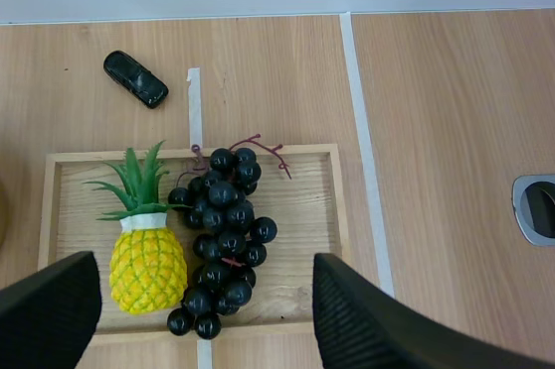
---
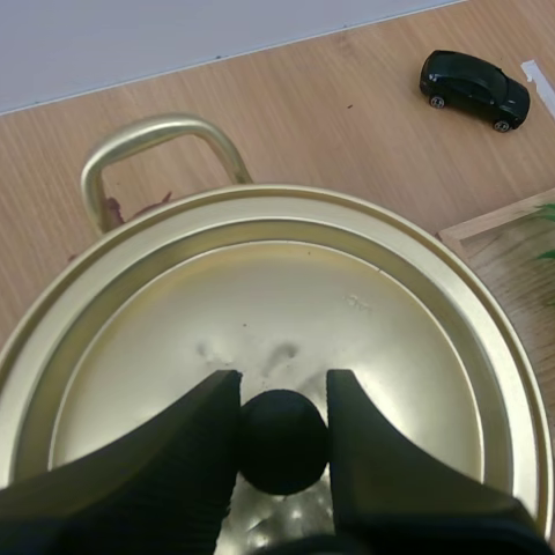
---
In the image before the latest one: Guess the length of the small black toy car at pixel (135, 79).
2.7 in
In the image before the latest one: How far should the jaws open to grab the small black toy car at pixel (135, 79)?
1.1 in
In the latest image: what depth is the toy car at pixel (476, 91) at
10.1 in
